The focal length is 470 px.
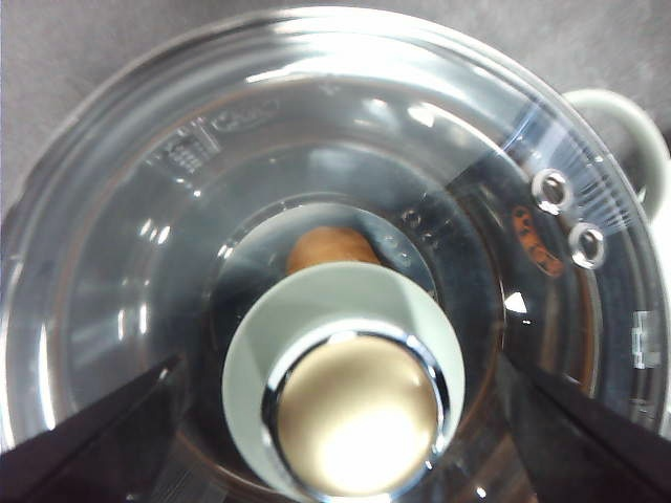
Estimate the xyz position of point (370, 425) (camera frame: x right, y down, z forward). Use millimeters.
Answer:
(5, 41, 112)

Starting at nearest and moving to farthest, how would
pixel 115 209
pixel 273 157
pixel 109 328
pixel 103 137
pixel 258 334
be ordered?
pixel 258 334, pixel 103 137, pixel 115 209, pixel 109 328, pixel 273 157

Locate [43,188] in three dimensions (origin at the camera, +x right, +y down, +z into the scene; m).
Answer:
(-0.101, -0.021, 0.158)

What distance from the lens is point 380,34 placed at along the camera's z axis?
16.6cm

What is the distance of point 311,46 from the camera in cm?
16.9

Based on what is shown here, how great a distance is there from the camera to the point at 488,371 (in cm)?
26.5

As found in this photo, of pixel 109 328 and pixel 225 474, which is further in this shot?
pixel 225 474

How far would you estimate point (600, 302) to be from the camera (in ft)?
0.610

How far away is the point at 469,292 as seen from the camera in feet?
0.877

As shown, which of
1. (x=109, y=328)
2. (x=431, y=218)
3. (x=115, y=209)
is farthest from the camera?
(x=431, y=218)

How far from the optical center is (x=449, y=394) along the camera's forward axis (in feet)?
0.451

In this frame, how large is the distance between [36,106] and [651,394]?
0.355m

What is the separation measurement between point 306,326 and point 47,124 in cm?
26.4

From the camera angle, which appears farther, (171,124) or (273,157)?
(273,157)

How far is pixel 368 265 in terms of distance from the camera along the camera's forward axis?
0.130 metres

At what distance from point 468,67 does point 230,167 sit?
0.393 ft

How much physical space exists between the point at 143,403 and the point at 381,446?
0.177 ft

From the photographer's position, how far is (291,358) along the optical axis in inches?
4.41

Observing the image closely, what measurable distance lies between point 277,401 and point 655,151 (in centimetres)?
18.3

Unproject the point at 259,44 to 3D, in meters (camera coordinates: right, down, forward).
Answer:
(-0.031, -0.071, 0.164)

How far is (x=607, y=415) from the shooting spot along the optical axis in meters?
0.091

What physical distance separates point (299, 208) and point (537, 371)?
0.176 meters

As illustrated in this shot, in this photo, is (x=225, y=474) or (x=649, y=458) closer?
(x=649, y=458)
